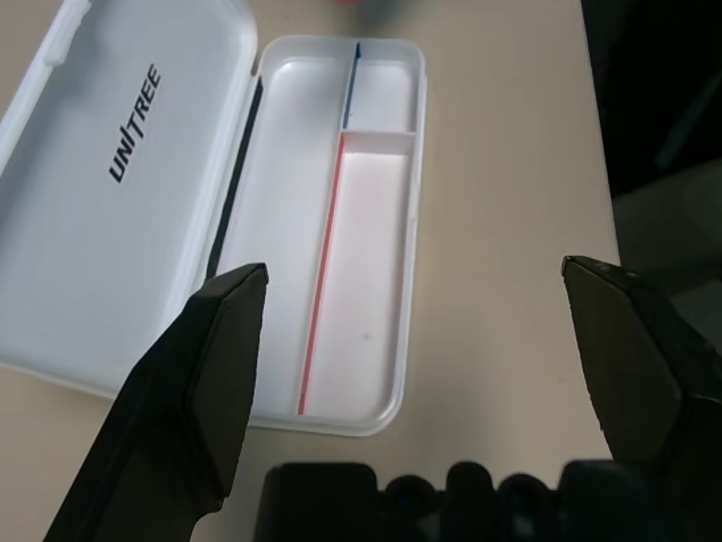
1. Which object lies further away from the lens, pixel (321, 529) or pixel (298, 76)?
pixel (298, 76)
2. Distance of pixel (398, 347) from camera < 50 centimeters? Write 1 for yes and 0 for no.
1
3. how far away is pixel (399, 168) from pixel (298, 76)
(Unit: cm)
7.8 centimeters
